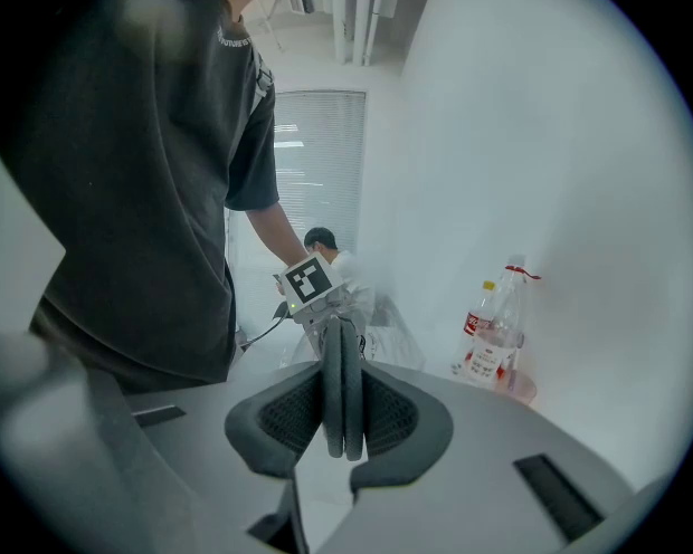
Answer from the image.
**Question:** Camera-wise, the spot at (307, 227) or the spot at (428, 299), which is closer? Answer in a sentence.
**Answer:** I'd say the spot at (428, 299).

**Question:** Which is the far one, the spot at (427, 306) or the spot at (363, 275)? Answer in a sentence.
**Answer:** The spot at (363, 275) is further.

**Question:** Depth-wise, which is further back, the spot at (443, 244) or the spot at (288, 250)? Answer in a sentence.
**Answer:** My answer is the spot at (443, 244).

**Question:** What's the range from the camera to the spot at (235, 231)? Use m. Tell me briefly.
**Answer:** Close to 1.389 meters.

